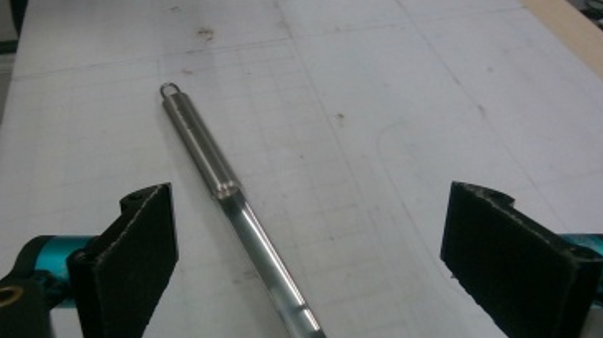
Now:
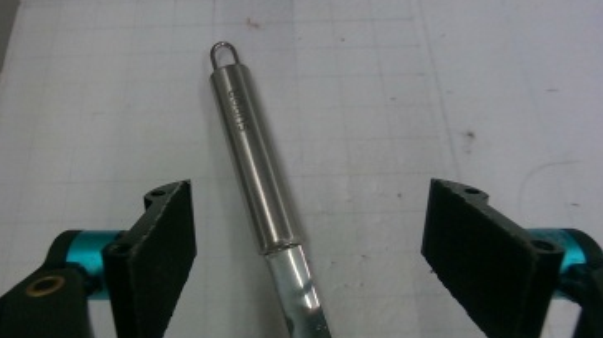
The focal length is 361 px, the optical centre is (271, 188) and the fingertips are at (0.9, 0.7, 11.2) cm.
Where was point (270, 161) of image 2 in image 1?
[211, 145]
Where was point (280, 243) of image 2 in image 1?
[222, 189]
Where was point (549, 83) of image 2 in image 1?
[383, 81]
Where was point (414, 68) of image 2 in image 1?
[299, 84]
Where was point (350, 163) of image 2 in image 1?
[265, 142]
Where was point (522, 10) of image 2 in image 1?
[361, 45]
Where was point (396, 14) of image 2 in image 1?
[282, 55]
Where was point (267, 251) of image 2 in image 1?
[215, 194]
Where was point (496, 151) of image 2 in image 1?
[358, 123]
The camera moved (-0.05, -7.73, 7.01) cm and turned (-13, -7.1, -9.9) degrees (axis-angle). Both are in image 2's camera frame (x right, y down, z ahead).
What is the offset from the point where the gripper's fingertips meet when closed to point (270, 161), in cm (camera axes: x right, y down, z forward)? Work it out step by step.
In image 1: (211, 145)
Lens distortion: small
With the camera's turn undone = (211, 145) rotated by (13, 7.1, 9.9) degrees = (270, 53)
Disparity in y = 53 - 161 = -108 px
Pixels from centre = 53 - 188 = -135 px
Depth = (focal length × move down - pixels from centre × move ahead) / disparity = (361 × (-7.73) - (-135) × 7.01) / (-108) = (-2790.53 - (-946.35)) / (-108) = -1844.18 / (-108) = 17.1 cm
Right of the camera = (x - centre x) × depth / focal length = (270 - 271) × 17.1 / 361 = 0.0 cm
Down from the camera = (y - centre y) × depth / focal length = (161 - 188) × 17.1 / 361 = -1.3 cm
From the fingertips = (right, down, depth) - fingertips = (0.0, -1.3, 17.1) - (0.9, 0.7, 11.2) = (-0.9, -2.0, 5.9) cm
Would the fingertips close on that exact spot? no
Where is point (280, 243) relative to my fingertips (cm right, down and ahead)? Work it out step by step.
In image 1: (222, 189)
Lens distortion: small
With the camera's turn undone = (222, 189) rotated by (13, 7.1, 9.9) degrees = (274, 102)
Disparity in y = 102 - 243 = -141 px
Pixels from centre = 102 - 188 = -86 px
Depth = (focal length × move down - pixels from centre × move ahead) / disparity = (361 × (-7.73) - (-86) × 7.01) / (-141) = (-2790.53 - (-602.86)) / (-141) = -2187.67 / (-141) = 15.5 cm
Right of the camera = (x - centre x) × depth / focal length = (280 - 271) × 15.5 / 361 = 0.4 cm
Down from the camera = (y - centre y) × depth / focal length = (243 - 188) × 15.5 / 361 = 2.4 cm
From the fingertips = (right, down, depth) - fingertips = (0.4, 2.4, 15.5) - (0.9, 0.7, 11.2) = (-0.5, 1.7, 4.3) cm
Would the fingertips close on that exact spot? no
